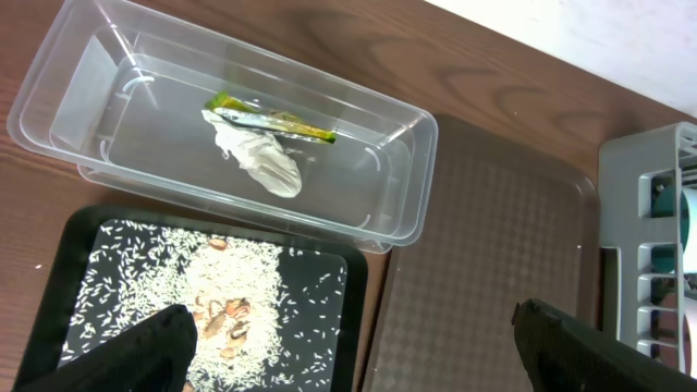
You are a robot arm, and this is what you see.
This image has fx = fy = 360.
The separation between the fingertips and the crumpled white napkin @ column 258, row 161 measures 28.7 cm.
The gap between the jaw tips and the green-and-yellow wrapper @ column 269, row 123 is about 29.3 cm.
